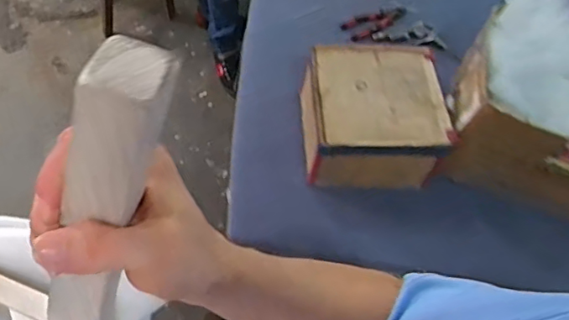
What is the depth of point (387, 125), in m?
0.87
